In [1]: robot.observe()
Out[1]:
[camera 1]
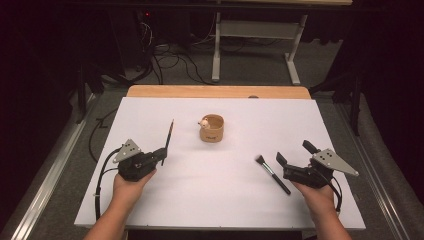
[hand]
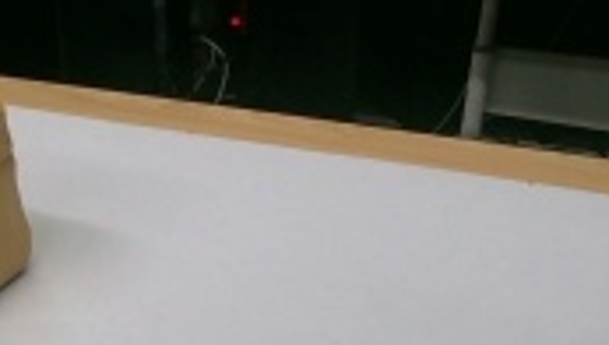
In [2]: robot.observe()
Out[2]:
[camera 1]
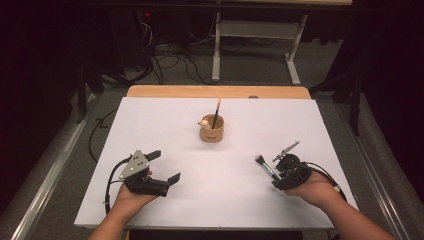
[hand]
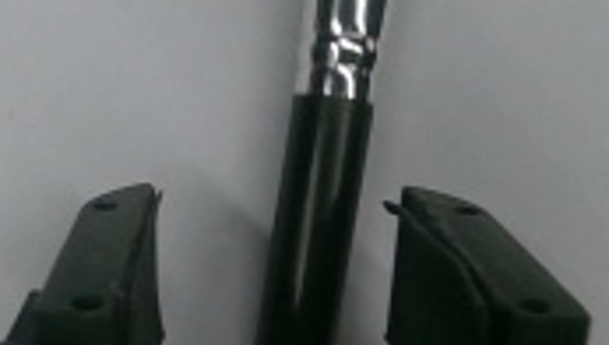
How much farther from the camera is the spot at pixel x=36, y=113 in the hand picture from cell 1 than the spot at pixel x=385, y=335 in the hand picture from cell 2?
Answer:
0.391 m
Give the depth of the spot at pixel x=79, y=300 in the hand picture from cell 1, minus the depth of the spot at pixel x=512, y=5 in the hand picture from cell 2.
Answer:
0.186 m
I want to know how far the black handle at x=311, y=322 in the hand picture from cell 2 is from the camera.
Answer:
~0.108 m
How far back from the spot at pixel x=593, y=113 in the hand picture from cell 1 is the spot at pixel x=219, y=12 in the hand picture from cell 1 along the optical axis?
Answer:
~0.374 m
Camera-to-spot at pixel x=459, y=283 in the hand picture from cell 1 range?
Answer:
~0.332 m
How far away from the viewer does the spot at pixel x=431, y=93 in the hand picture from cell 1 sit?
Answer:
~2.002 m
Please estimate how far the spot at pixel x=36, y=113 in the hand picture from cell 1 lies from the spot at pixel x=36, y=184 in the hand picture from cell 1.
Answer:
~0.112 m
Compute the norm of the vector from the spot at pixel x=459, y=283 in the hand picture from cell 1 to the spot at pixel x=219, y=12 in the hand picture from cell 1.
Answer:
~1.792 m
